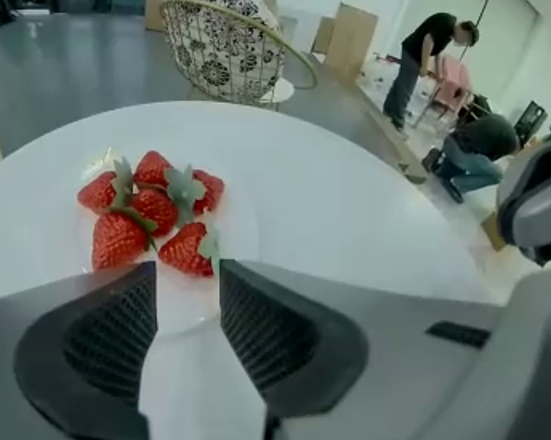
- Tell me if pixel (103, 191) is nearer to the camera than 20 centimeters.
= yep
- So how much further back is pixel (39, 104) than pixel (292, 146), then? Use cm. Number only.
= 70.9
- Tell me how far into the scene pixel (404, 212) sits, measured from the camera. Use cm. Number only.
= 27.1
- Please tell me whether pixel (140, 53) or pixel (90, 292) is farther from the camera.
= pixel (140, 53)
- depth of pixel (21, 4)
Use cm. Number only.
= 117.3
